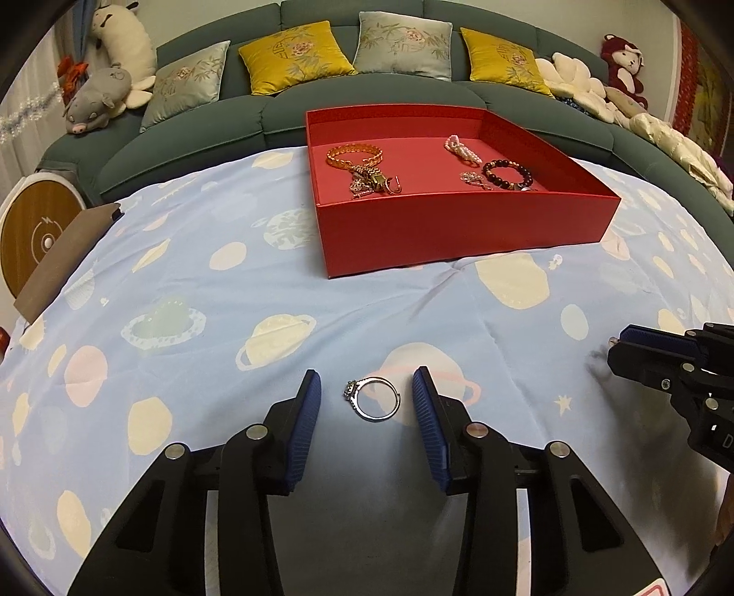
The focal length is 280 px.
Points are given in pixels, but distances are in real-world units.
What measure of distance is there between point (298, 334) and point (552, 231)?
0.182 m

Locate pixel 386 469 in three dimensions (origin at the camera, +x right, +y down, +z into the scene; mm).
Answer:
(7, 65, 101)

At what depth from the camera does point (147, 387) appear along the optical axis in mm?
120

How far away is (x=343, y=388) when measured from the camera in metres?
0.123

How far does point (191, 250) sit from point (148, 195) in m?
0.215

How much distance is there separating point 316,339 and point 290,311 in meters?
0.025

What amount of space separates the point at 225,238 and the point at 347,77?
0.988m

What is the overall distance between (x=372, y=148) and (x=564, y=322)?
10.18 inches

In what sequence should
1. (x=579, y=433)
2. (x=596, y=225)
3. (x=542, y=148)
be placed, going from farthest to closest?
(x=542, y=148)
(x=596, y=225)
(x=579, y=433)

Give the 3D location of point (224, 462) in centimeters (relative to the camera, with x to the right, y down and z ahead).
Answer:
(-3.9, 4.1, 6.1)

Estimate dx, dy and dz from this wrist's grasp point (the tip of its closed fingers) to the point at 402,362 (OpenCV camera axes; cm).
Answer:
(1.6, -0.9, 0.0)

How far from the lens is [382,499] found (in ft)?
0.305

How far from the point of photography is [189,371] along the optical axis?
12.8cm

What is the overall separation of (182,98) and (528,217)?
51.80 inches

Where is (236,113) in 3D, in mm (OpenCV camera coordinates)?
(-410, -606, 658)

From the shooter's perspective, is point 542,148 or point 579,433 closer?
point 579,433

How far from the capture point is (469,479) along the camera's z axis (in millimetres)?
63

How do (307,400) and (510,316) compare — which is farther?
(510,316)

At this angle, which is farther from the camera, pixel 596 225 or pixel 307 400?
pixel 596 225

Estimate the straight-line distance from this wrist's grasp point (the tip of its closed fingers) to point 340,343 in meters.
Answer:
0.023

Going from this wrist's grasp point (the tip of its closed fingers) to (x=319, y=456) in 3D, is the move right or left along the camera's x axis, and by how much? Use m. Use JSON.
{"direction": "left", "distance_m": 0.020}

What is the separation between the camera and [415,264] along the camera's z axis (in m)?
0.170

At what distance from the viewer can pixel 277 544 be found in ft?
0.260

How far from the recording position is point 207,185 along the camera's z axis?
258 mm

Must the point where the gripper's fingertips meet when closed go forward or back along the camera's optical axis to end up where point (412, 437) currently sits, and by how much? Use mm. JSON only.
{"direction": "back", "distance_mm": 21}

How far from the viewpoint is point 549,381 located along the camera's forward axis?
119 millimetres

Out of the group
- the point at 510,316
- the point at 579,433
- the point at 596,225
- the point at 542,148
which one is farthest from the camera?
the point at 542,148
